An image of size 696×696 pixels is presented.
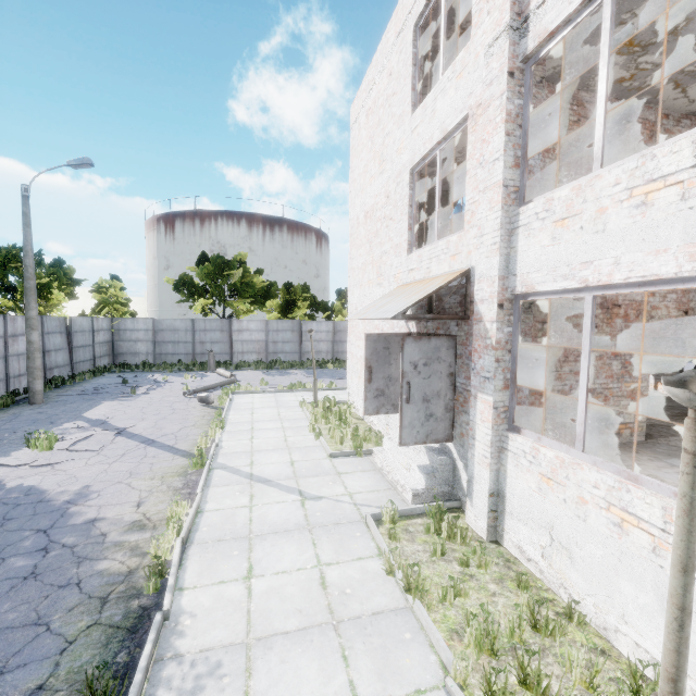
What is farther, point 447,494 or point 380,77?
point 380,77

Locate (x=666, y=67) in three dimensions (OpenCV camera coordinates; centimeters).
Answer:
(529, -466, 579)

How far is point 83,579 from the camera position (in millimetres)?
4863

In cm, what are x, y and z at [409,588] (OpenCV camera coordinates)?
(79, 309, 446)

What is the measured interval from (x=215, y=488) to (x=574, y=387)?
25.2 feet

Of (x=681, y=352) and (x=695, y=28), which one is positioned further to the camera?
(x=681, y=352)

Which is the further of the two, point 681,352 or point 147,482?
point 681,352

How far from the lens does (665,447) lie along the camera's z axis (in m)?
6.99

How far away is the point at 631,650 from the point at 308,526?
4475mm

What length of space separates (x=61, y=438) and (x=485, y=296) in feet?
40.9

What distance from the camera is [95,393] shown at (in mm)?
16781

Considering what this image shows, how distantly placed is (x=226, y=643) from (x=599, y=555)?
175 inches

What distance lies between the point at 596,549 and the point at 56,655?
6.20 meters

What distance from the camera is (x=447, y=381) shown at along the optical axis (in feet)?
23.0

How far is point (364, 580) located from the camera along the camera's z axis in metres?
4.91

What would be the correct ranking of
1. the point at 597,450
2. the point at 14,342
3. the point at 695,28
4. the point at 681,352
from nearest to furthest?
the point at 695,28 < the point at 597,450 < the point at 681,352 < the point at 14,342

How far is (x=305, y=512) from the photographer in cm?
662

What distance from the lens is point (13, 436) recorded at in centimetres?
1047

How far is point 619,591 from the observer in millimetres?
3895

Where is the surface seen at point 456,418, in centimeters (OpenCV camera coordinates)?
(219, 142, 703)

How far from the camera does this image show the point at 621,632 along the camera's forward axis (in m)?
3.88

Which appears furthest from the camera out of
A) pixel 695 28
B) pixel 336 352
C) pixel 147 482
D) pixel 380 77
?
pixel 336 352

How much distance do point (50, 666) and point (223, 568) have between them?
1.95 m
